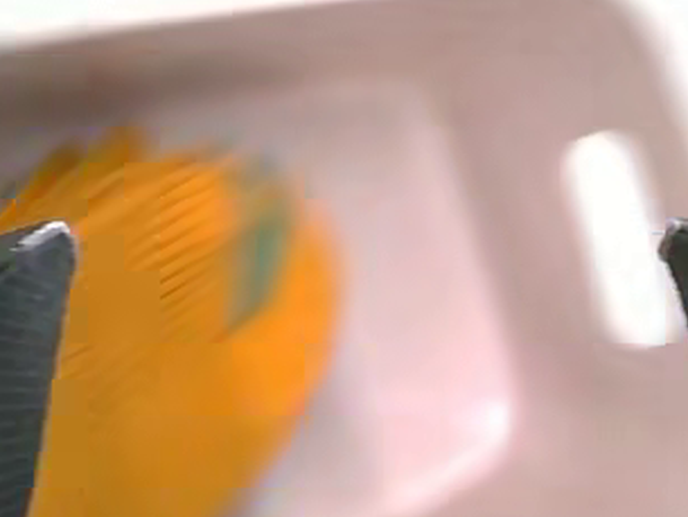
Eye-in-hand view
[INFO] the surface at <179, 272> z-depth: 202 millimetres
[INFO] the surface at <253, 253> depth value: 219 millimetres
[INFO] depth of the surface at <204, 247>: 207 millimetres
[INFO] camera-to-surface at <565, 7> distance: 244 millimetres
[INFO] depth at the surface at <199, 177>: 205 millimetres
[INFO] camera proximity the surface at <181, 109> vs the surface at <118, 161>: the surface at <118, 161>
